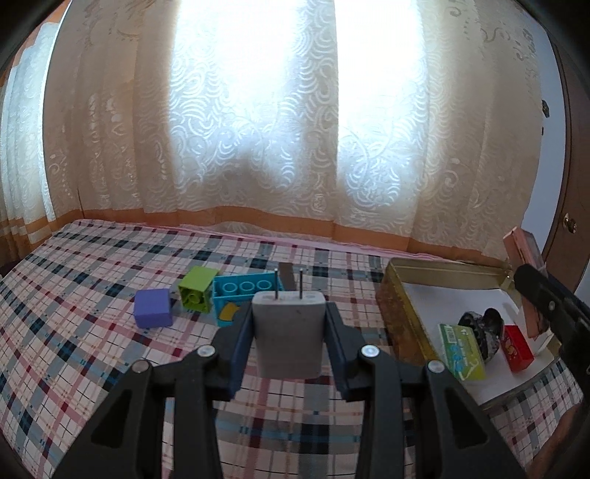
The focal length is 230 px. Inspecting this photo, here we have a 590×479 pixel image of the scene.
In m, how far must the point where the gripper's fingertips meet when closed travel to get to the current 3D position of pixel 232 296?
0.073

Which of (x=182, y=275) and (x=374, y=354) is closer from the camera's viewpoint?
(x=374, y=354)

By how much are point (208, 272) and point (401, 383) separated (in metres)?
0.209

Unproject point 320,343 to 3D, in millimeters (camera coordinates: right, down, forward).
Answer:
(17, 47, 109)

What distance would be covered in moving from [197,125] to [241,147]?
3.33 inches

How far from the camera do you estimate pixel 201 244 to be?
33.7 cm

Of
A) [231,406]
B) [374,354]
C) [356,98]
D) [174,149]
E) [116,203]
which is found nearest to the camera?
[374,354]

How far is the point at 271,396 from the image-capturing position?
0.484 feet

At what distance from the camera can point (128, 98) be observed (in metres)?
0.250

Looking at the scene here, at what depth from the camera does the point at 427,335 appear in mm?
143

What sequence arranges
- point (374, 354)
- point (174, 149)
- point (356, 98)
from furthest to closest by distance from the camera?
point (174, 149) > point (356, 98) > point (374, 354)

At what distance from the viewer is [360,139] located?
0.287m

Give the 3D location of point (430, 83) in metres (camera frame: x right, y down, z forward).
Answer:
(0.211, -0.252, 0.213)

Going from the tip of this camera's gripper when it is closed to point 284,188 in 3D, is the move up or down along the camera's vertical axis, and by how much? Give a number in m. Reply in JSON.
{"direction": "up", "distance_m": 0.134}

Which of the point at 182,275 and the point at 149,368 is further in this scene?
the point at 182,275

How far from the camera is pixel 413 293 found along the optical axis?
255 millimetres

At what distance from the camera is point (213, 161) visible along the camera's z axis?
337 mm

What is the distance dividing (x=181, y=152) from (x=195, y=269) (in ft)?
0.668

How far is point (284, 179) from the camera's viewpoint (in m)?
0.333

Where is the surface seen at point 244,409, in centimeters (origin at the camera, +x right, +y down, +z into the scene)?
(-3.2, 11.6, 13.5)

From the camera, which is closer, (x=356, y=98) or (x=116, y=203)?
(x=356, y=98)

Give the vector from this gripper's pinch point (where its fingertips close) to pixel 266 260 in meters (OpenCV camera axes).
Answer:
(-0.031, -0.023, 0.186)

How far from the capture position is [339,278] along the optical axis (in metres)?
0.295

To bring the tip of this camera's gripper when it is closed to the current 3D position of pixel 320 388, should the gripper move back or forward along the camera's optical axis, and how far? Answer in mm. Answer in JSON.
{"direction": "forward", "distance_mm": 26}

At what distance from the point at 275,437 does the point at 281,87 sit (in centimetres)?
38.9

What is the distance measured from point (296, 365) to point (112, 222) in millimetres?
487

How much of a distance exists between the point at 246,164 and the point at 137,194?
0.750 feet
